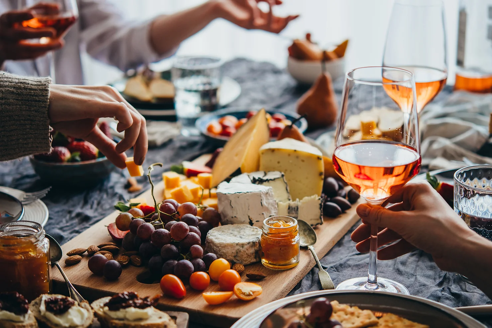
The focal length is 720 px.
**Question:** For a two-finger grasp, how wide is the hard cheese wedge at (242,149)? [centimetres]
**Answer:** 7.0 centimeters

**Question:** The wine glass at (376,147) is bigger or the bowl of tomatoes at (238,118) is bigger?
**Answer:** the wine glass

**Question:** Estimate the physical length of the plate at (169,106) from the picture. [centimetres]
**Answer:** 18.9 centimeters

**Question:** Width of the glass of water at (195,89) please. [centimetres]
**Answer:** 7.0 centimeters

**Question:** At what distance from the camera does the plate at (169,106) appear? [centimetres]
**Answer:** 118.6 centimeters

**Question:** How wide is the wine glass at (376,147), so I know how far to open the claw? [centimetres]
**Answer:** 8.2 centimeters

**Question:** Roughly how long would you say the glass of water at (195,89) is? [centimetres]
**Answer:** 12.7 centimeters

